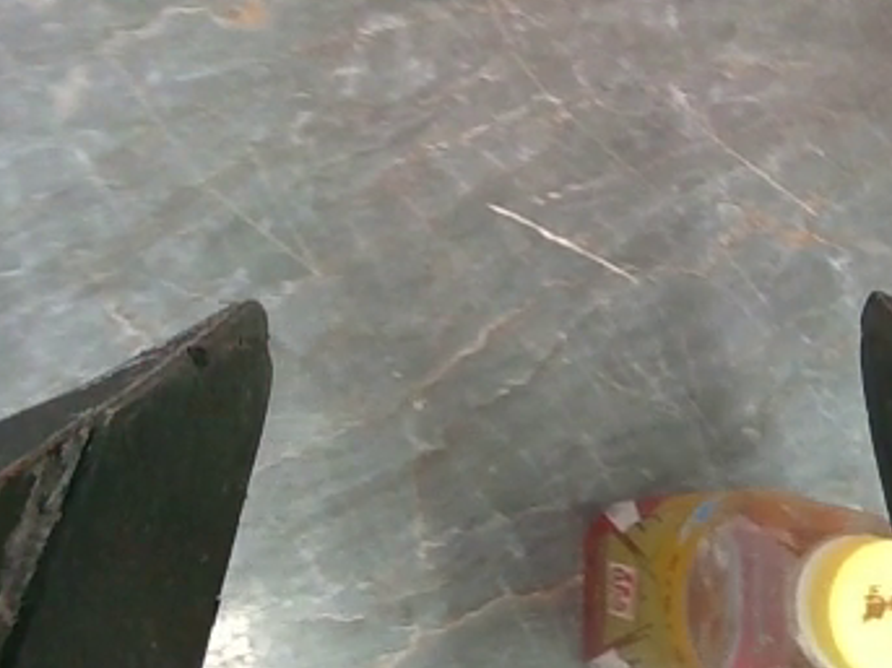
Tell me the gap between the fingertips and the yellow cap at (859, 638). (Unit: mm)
Around 111 millimeters to the yellow cap at (859, 638).
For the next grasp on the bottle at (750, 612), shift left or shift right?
It's right for the bottle at (750, 612).
